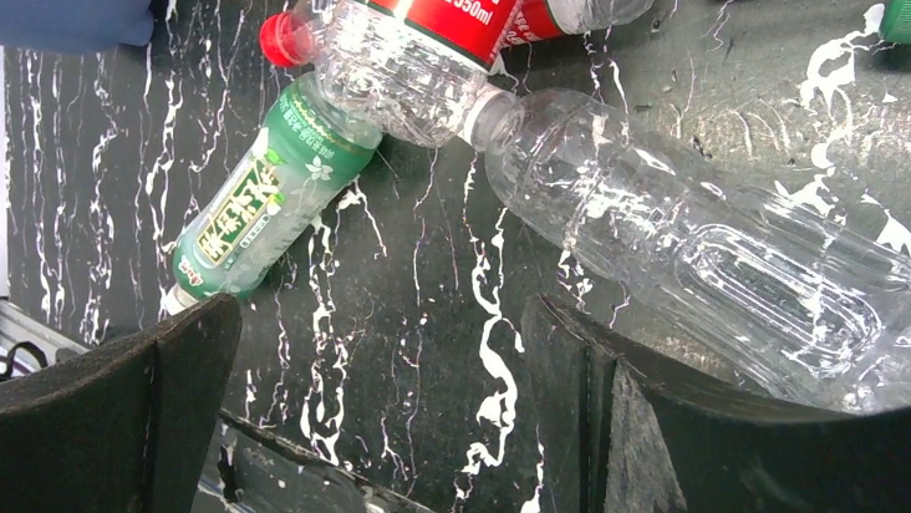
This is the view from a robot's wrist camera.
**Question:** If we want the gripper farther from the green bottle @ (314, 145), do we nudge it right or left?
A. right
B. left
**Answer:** A

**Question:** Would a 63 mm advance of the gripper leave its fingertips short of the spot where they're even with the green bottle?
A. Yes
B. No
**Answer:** A

